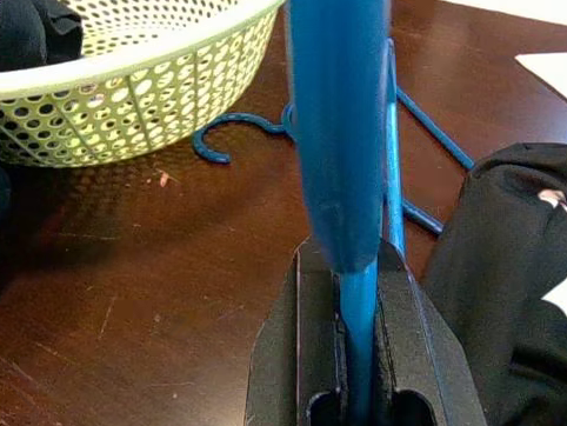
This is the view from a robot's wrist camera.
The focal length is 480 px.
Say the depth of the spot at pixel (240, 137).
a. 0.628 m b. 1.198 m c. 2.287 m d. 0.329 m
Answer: d
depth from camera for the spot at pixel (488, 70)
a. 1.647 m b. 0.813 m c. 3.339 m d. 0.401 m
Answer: d
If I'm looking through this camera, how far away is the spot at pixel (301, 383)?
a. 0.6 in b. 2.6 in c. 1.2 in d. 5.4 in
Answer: b
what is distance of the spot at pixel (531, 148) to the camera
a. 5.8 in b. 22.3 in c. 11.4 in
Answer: c
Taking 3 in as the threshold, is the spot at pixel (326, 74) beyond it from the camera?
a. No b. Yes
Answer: a
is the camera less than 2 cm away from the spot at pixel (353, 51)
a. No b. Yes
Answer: a
